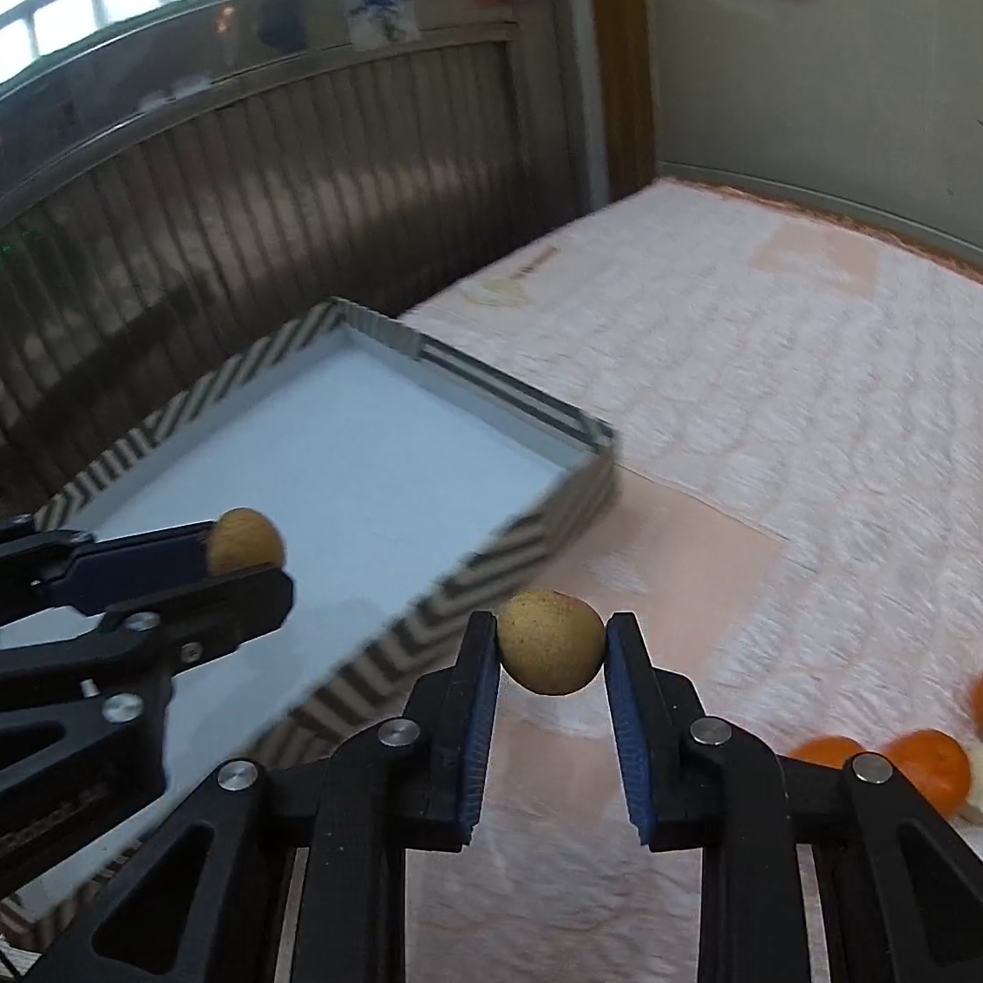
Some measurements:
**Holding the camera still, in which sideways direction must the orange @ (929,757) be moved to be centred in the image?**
left

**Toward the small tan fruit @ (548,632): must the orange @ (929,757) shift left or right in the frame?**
left

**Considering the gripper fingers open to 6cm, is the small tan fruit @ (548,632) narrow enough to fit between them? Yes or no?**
yes

